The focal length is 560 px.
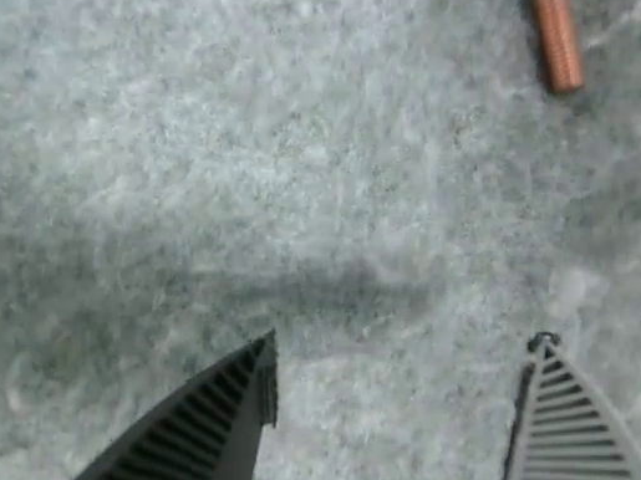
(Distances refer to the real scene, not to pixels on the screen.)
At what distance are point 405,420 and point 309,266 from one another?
5.0 centimetres

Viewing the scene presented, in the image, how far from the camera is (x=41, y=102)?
16.0cm

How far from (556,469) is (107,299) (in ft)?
0.394

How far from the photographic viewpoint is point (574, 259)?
16.0cm

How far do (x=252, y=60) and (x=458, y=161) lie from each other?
0.216 ft

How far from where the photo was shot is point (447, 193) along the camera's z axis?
161 mm

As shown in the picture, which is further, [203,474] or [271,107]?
[271,107]

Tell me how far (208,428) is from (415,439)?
0.245ft

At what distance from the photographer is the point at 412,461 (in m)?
0.151

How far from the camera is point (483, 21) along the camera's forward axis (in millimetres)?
167

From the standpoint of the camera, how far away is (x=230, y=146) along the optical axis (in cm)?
16.0

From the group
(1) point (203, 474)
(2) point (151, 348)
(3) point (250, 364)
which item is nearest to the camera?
(1) point (203, 474)

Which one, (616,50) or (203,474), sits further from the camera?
(616,50)

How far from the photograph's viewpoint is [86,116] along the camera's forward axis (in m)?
0.160

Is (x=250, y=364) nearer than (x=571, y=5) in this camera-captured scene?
Yes

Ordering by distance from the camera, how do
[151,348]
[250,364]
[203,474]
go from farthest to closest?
[151,348] → [250,364] → [203,474]

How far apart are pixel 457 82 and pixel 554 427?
0.358ft

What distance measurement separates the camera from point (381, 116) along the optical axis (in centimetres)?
16.3

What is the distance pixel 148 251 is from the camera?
0.511ft

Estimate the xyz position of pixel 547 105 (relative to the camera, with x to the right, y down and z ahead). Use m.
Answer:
(0.065, -0.039, 0.165)

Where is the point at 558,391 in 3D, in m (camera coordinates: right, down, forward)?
(0.040, 0.025, 0.094)

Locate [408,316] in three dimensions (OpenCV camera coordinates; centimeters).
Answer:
(2.5, 2.1, 15.6)
